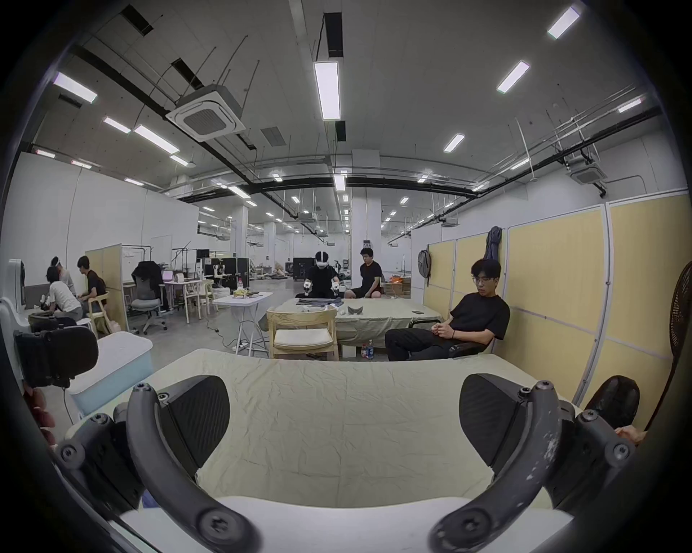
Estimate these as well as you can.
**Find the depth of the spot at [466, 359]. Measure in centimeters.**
About 106.3 cm.

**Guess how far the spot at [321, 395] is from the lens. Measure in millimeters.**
About 790 mm.

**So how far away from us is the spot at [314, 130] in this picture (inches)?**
About 203.4 in.

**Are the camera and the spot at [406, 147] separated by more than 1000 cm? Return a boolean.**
False

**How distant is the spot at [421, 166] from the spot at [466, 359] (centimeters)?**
About 775.8 cm.

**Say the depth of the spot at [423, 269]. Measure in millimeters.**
About 3241 mm.

